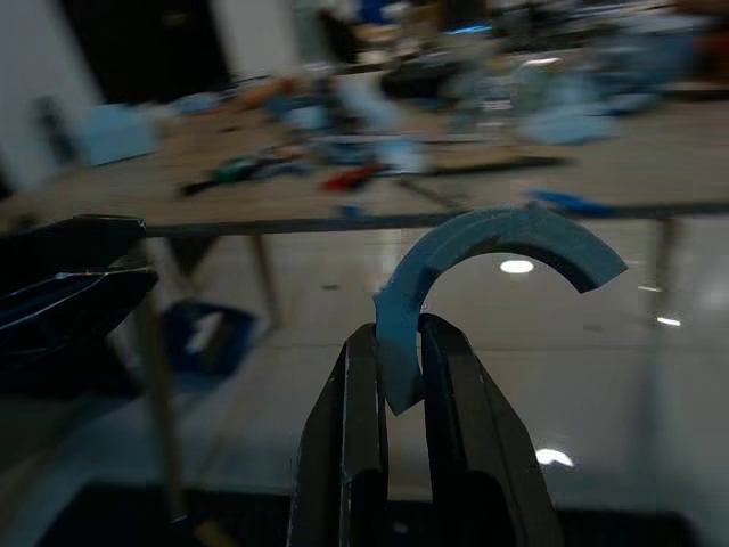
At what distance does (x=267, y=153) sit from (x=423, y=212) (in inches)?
13.13

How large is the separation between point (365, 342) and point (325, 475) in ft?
0.10

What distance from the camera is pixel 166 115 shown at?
35.07 inches

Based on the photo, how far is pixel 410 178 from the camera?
50.9 centimetres

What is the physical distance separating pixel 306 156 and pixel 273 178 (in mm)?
73

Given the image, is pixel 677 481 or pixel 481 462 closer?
pixel 481 462

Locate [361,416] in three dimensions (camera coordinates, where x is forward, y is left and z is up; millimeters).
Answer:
(74, 1, -24)

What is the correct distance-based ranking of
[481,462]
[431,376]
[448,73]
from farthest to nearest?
[448,73] > [431,376] > [481,462]

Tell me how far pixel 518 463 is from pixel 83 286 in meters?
0.14

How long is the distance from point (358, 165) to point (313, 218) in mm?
115

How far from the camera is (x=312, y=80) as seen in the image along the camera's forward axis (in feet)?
2.74

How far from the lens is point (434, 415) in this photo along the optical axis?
8.5 cm

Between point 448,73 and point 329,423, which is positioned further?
point 448,73

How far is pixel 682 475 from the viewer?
33.81 inches

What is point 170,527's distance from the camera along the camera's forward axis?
931 millimetres

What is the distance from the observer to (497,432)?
7.3 centimetres

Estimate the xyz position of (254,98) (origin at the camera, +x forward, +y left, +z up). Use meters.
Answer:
(0.875, 0.212, 0.316)

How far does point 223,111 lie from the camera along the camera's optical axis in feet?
2.92

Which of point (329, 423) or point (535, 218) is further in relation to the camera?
point (535, 218)

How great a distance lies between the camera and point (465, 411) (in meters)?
0.07

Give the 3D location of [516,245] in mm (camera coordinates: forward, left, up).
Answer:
(101, -33, 4)

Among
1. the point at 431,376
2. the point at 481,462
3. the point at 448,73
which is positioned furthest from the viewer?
the point at 448,73

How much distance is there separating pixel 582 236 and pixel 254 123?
0.80m
